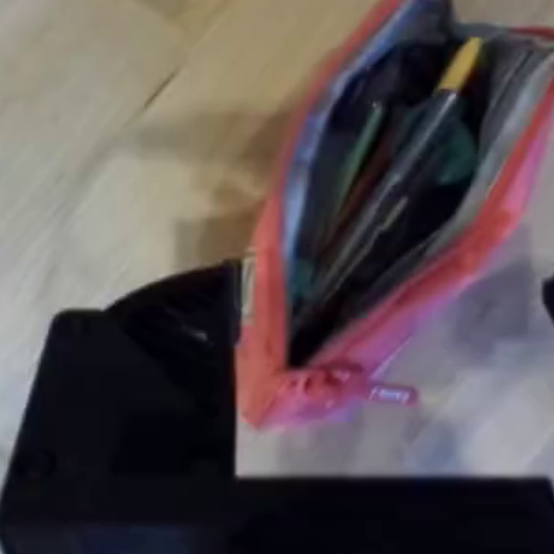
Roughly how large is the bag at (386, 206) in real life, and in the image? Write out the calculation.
Real size ≈ 20.9 cm
Endpoints: (278, 423), (478, 24)
Size in pixels = √((478 - 278)² + (423 - 24)²) = 446 px
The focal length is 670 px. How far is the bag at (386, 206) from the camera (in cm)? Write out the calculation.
Depth = focal length · real size / size in pixels = 670 · 20.9 / 446 = 31.4 cm
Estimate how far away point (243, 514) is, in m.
0.10
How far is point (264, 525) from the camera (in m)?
0.10
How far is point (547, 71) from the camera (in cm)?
27.7
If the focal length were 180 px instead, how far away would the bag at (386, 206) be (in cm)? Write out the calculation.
Depth = focal length · real size / size in pixels = 180 · 20.9 / 446 = 8.4 cm
